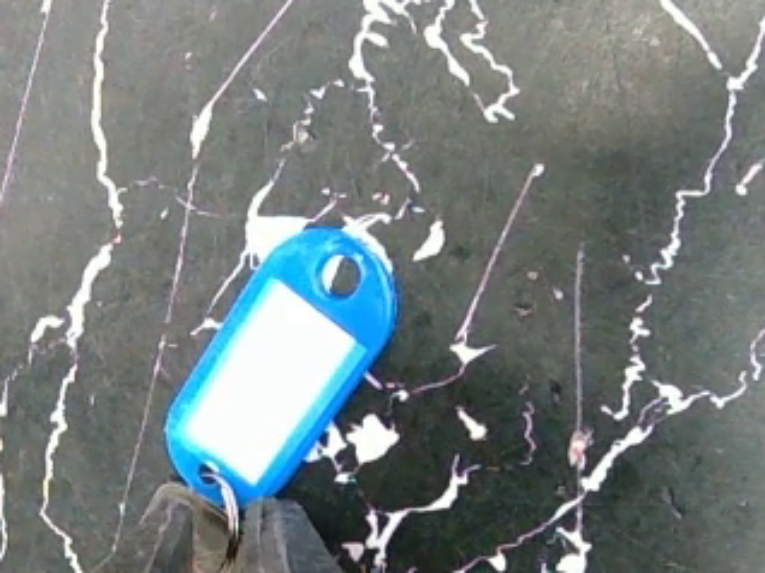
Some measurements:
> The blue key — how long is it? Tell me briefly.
The maximum extent of the blue key is roughly 0.046 m.
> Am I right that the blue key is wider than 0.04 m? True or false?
False.
